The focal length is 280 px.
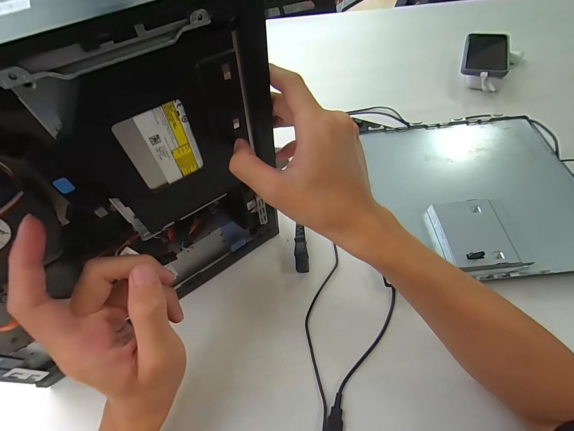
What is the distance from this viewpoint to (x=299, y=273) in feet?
1.206

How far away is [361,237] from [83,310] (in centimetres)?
19.7

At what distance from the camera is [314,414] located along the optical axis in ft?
0.919

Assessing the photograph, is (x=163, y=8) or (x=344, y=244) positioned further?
(x=344, y=244)

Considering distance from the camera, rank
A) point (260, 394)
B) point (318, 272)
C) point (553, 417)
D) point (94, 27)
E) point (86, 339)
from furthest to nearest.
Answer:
point (318, 272) > point (260, 394) > point (553, 417) > point (86, 339) > point (94, 27)

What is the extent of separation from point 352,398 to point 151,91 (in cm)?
32.7

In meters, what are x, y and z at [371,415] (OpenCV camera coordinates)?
(0.084, 0.201, 0.279)

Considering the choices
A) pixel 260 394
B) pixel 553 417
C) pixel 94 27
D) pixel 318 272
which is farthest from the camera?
pixel 318 272

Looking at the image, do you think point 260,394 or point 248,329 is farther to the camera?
point 248,329

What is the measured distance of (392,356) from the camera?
0.298 meters

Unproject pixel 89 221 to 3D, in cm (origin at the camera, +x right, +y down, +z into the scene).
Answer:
(-20.4, 0.6, 28.7)

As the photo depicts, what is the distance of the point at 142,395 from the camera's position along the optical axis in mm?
190

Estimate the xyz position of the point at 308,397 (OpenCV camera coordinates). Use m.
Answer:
(0.022, 0.190, 0.290)

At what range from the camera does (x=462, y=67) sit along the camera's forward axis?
569 millimetres

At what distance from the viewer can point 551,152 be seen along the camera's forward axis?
426 millimetres

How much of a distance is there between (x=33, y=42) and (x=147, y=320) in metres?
0.156

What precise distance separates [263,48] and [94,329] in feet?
0.711

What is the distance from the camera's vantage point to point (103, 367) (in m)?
0.171

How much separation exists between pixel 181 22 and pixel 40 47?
0.229ft

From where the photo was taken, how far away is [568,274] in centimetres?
34.2

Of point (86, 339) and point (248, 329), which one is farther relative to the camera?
point (248, 329)

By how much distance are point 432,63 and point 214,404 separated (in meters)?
0.746

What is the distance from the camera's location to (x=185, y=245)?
31.1cm
